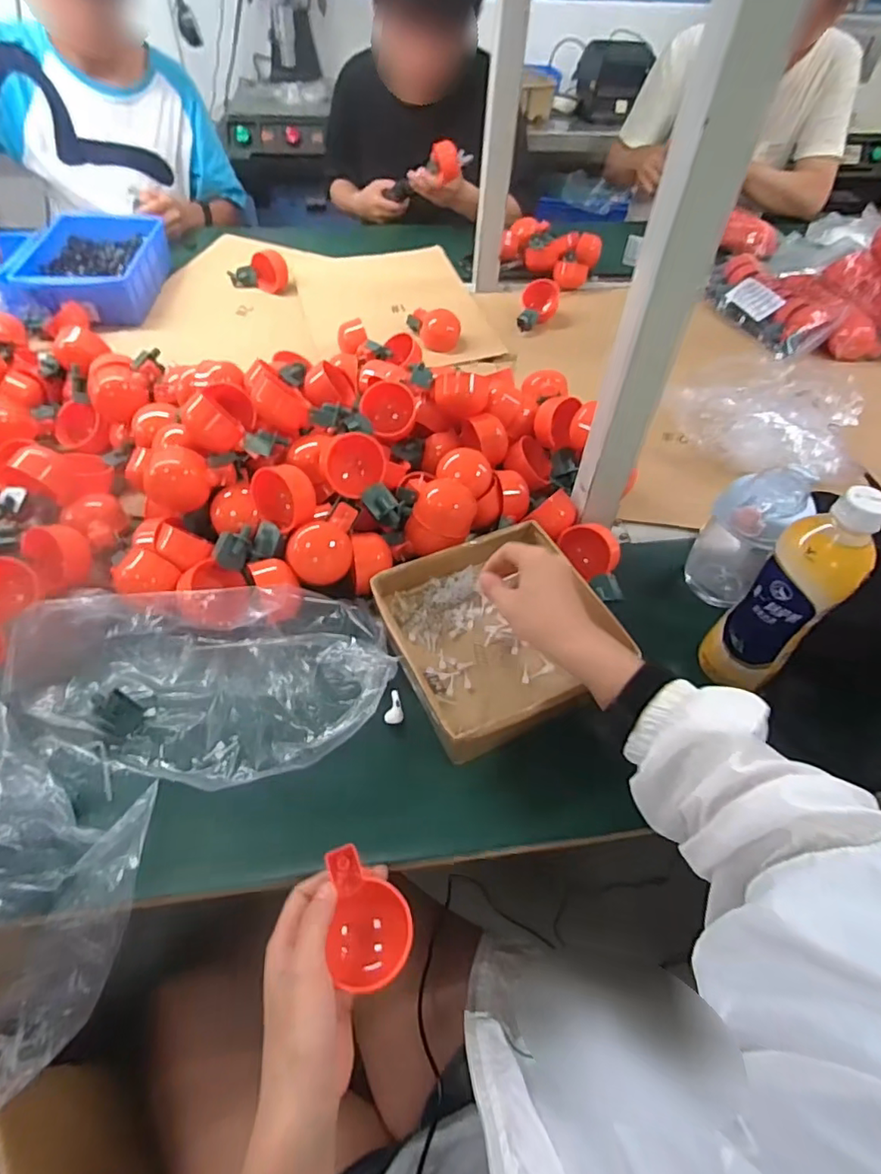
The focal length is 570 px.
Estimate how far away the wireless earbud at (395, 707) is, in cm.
51.0
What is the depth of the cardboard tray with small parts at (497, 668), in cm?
54.2
